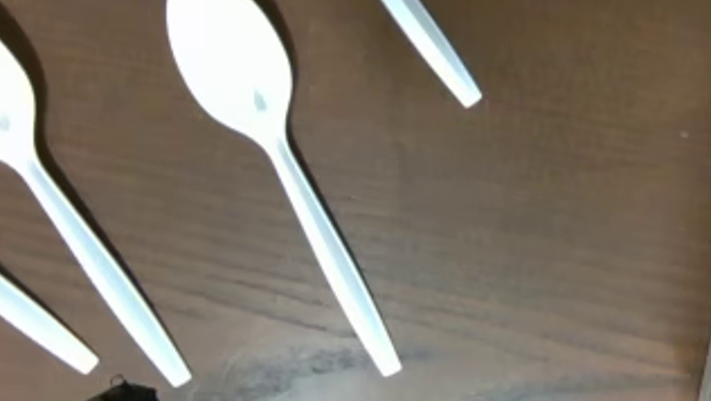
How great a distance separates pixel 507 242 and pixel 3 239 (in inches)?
7.45

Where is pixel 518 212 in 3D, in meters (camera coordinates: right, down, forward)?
(0.064, 0.005, 0.282)

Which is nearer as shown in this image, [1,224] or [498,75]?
[498,75]

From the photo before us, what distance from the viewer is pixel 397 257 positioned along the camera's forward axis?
289 millimetres

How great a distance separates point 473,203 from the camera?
0.283 metres

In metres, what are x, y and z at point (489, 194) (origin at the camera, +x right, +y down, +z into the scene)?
(0.052, -0.002, 0.282)

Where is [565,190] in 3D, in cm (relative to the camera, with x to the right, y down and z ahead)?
(8.3, -0.4, 27.9)

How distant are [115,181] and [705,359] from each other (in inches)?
9.51

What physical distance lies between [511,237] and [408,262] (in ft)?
0.136

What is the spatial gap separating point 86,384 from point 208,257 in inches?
2.63

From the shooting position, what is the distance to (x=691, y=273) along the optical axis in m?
0.278

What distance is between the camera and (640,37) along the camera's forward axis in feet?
0.887

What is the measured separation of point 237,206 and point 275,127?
0.034m

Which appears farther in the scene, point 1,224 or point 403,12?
point 1,224

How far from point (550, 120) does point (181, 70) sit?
14.0cm

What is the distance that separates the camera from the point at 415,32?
27.7cm

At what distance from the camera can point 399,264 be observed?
289 mm

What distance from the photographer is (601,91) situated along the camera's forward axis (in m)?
0.274

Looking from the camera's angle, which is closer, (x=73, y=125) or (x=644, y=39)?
(x=644, y=39)

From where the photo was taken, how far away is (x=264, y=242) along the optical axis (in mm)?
293

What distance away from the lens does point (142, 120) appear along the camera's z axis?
11.50 inches
